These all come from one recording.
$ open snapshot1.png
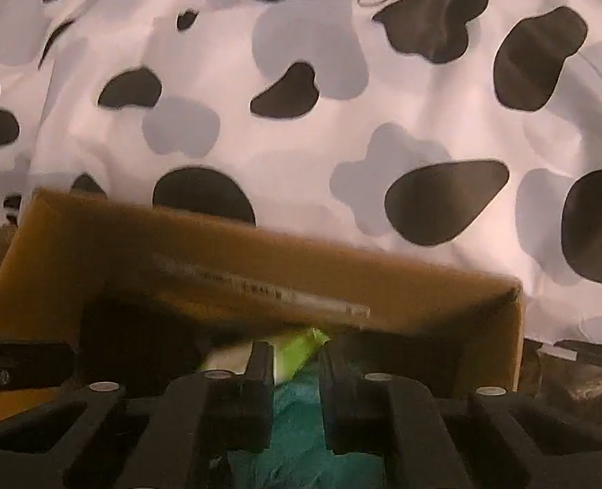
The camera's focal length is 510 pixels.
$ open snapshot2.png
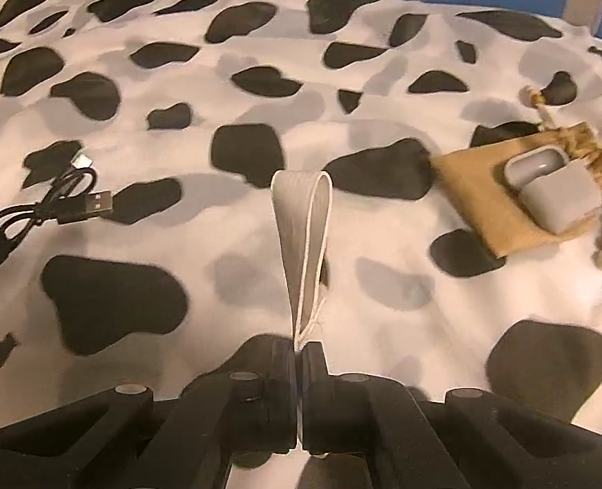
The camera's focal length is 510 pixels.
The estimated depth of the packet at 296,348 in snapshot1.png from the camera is 29.0 cm.
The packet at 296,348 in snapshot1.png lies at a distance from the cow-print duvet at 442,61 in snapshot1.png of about 18.0 cm.
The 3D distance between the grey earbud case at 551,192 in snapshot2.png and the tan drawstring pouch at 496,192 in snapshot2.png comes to 3.7 cm.
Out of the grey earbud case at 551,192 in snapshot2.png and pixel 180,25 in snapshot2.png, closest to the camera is the grey earbud case at 551,192 in snapshot2.png.
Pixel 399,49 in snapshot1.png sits 27.6 cm from the camera.
